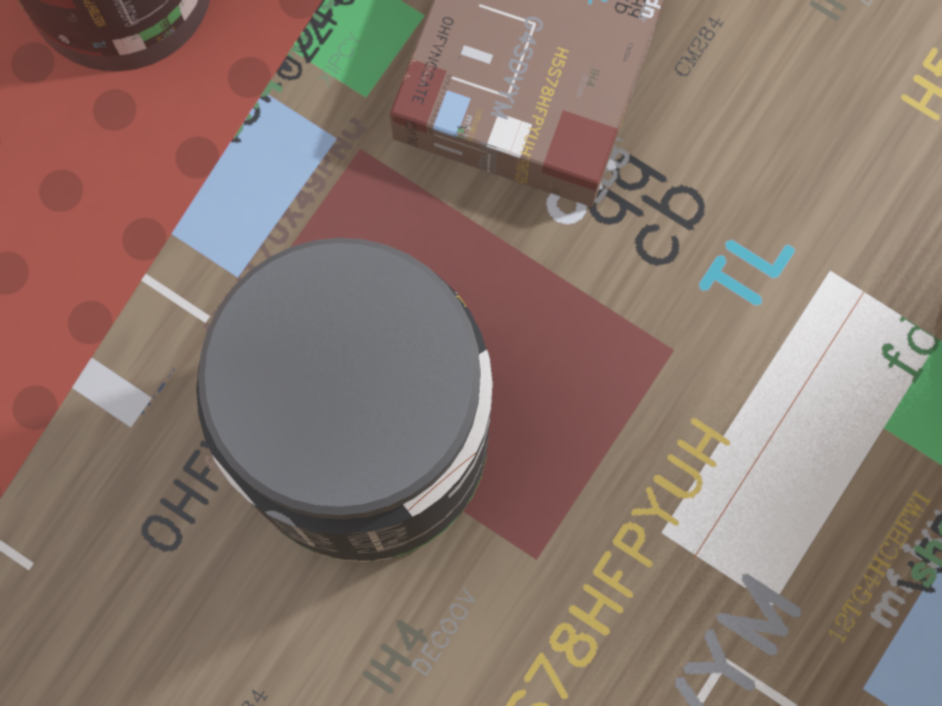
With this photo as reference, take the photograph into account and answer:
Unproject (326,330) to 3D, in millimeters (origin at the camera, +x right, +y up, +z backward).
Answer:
(-39, 6, -467)

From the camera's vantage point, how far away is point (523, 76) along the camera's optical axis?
57.4 cm

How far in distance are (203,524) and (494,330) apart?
11.5 cm

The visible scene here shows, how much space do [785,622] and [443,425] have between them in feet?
0.547

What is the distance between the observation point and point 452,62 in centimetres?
57.5

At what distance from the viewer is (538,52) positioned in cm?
57.6

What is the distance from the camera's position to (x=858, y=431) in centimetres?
58.0

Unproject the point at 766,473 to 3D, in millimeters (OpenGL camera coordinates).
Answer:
(97, -40, -577)

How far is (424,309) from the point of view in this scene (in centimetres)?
46.8

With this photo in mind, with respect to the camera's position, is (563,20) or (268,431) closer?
(268,431)

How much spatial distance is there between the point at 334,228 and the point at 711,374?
136 millimetres

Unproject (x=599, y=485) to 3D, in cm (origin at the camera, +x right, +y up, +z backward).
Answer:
(4.2, -4.4, -57.6)

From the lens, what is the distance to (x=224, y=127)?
60.0 cm

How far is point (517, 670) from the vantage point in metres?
0.564

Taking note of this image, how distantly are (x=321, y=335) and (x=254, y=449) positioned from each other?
35 mm

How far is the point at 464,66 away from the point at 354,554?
0.537ft

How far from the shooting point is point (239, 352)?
0.465m

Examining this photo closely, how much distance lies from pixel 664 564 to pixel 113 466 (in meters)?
0.184

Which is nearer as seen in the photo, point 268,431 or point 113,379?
point 268,431

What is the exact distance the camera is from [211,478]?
1.892ft
